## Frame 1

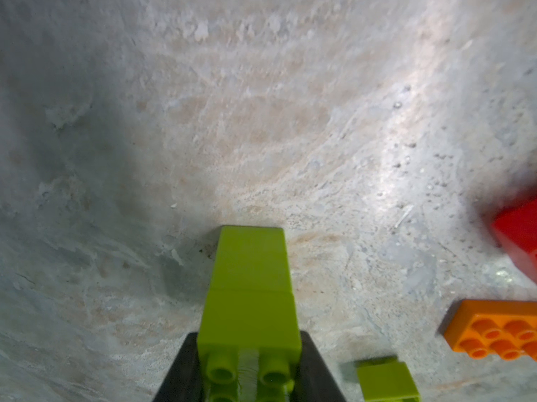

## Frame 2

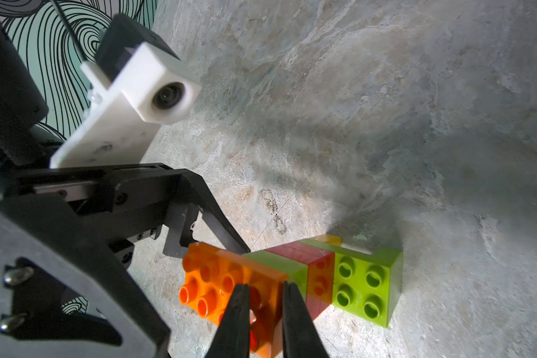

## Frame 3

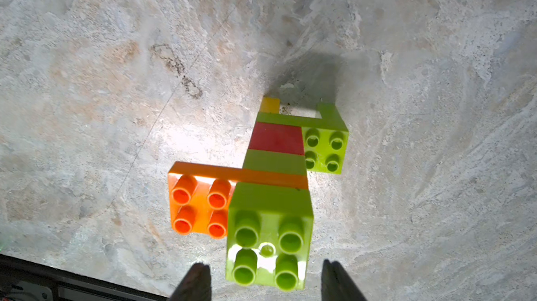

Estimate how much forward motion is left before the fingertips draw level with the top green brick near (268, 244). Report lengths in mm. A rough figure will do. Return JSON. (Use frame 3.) {"estimate_mm": 13}
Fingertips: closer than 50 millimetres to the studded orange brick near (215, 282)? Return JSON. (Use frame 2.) {"estimate": true}
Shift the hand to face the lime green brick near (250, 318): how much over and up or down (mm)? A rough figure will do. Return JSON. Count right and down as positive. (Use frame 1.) {"right_mm": 2, "down_mm": -24}
